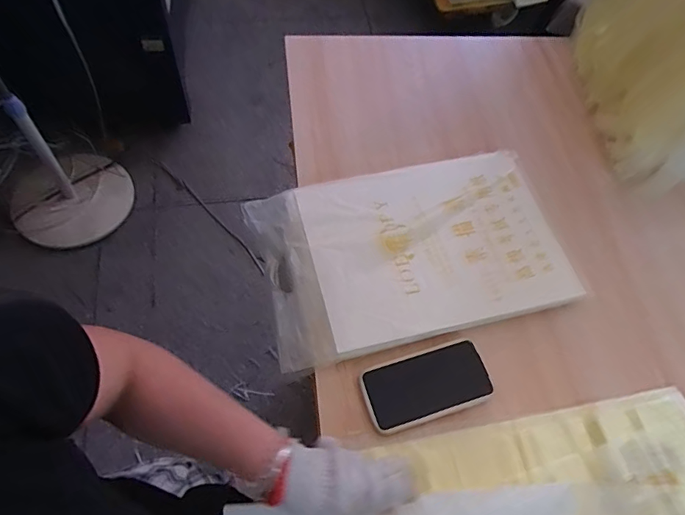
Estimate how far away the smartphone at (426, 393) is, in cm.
61.5
